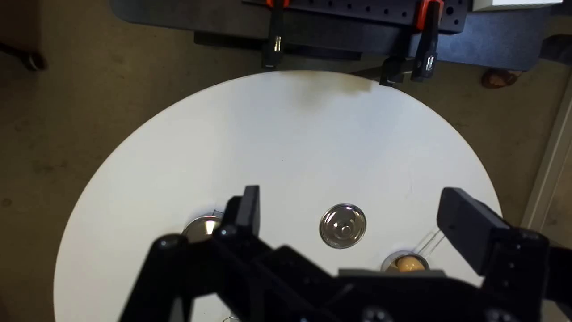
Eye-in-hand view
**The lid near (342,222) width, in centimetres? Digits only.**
9.2

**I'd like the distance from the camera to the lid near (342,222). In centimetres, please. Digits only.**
63.6

